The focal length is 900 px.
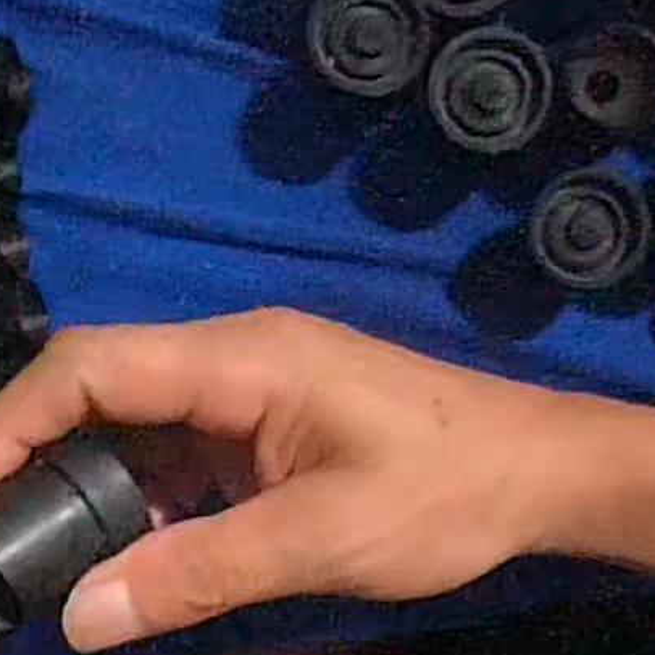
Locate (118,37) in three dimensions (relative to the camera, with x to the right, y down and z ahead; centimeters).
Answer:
(-6.9, -9.5, 30.7)

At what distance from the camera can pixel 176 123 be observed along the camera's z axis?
31.1cm

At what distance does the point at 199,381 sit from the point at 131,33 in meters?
0.16

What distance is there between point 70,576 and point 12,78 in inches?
7.16

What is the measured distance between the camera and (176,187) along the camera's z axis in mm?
314

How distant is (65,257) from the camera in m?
0.31

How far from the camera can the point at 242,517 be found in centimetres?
20.0

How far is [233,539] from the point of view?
0.20 metres

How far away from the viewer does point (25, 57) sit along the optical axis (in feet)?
1.00

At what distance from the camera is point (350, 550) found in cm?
19.8

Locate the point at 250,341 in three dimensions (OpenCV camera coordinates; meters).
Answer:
(-0.017, 0.003, 0.201)

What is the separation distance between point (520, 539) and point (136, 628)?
0.09 metres

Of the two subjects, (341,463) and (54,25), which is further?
(54,25)

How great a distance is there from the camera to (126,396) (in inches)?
7.80

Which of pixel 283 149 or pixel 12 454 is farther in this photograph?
pixel 283 149

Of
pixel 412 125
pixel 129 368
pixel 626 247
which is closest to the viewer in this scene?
pixel 129 368

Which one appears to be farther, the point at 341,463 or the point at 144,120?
the point at 144,120

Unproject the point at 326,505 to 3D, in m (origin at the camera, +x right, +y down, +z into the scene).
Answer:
(0.000, 0.040, 0.198)

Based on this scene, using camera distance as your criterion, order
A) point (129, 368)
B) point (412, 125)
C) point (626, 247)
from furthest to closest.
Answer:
1. point (412, 125)
2. point (626, 247)
3. point (129, 368)

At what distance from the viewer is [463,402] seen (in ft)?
0.70

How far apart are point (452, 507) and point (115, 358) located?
0.275 ft

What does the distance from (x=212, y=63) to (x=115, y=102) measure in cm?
3.5

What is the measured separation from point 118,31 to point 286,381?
16.5 cm
